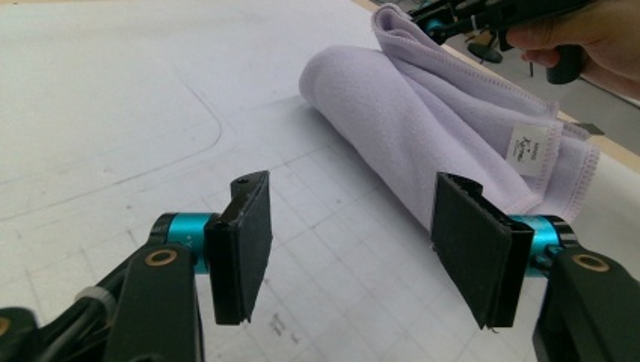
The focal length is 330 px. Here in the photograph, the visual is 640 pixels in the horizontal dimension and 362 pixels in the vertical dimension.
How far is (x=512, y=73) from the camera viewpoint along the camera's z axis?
2.292 meters

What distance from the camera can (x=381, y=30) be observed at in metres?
0.232

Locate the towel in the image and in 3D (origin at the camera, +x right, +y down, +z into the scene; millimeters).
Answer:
(440, 127), at (77, -33, 207)

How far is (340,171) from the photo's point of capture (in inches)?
8.78

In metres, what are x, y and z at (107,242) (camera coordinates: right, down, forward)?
(-0.097, 0.029, 0.149)

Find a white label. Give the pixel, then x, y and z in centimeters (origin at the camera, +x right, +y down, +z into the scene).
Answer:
[533, 147], at (13.3, -2.0, 20.1)

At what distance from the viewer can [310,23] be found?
0.405 metres

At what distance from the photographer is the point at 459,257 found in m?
0.089

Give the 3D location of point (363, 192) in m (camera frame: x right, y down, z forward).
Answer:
(0.029, 0.008, 0.214)

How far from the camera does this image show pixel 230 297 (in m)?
0.073

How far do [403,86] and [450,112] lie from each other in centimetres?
3.5

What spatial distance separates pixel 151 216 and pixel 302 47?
0.825 ft

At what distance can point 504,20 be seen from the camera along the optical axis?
0.732 ft

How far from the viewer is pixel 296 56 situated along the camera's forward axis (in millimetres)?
329

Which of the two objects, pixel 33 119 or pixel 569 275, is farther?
pixel 33 119

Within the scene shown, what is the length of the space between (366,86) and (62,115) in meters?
0.189

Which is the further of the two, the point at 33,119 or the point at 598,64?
the point at 598,64

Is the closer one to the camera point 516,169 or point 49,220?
point 49,220

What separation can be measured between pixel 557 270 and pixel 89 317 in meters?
0.091
